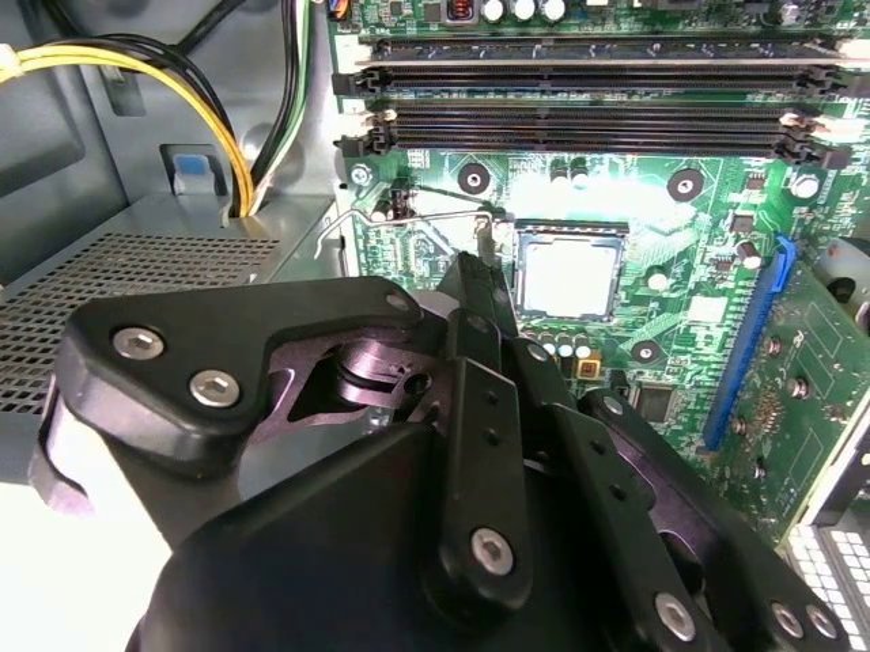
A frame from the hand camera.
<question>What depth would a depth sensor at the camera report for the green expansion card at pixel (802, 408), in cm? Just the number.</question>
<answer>17.3</answer>
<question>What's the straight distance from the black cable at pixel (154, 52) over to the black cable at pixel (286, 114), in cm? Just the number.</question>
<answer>5.1</answer>
